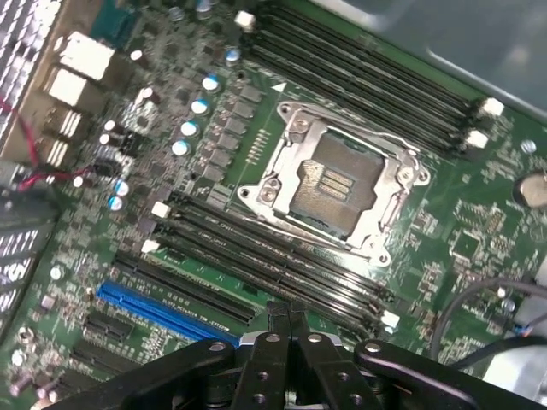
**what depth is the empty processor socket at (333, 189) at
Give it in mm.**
204 millimeters.

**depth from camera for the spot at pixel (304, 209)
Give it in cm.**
20.3 centimeters.

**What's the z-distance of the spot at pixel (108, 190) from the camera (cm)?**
20.3 centimeters.

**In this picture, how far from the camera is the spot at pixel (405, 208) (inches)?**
8.2 inches.

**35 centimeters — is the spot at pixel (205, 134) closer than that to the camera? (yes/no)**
Yes.

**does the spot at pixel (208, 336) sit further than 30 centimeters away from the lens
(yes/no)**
No.

